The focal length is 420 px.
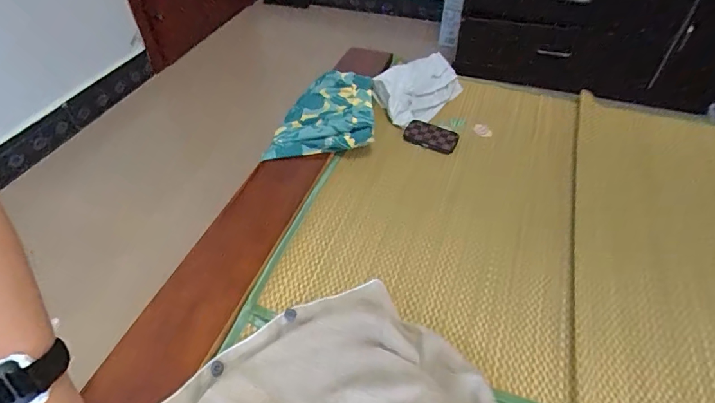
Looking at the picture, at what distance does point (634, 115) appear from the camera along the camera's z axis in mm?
888

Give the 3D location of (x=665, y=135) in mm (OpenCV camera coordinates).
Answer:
(654, -140, 884)

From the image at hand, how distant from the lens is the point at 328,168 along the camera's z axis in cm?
73.7

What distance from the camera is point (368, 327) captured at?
0.523 meters

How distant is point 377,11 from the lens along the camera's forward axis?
205.2 cm

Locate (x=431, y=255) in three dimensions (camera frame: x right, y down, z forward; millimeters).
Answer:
(115, 84, 646)

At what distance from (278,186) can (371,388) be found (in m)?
0.371

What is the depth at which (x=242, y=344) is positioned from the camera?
522 millimetres

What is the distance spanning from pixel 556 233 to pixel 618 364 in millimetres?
230

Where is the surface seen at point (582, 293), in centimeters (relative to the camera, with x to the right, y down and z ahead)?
(32.7, 13.3, 60.5)

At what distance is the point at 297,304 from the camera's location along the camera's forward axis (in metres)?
0.582

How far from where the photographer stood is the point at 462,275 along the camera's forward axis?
0.624 metres

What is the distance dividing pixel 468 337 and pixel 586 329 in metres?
0.157

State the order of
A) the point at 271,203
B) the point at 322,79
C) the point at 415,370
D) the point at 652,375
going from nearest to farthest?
1. the point at 415,370
2. the point at 652,375
3. the point at 271,203
4. the point at 322,79

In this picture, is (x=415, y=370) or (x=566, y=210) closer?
(x=415, y=370)

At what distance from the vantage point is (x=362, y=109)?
2.628ft

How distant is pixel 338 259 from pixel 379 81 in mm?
407

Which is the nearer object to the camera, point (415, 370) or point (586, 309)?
point (415, 370)

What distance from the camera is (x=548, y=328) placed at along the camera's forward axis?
0.568 meters

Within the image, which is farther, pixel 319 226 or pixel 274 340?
pixel 319 226

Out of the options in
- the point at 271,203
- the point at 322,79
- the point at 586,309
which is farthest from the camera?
the point at 322,79

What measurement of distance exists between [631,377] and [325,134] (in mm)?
587

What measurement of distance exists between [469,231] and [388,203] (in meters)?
0.143
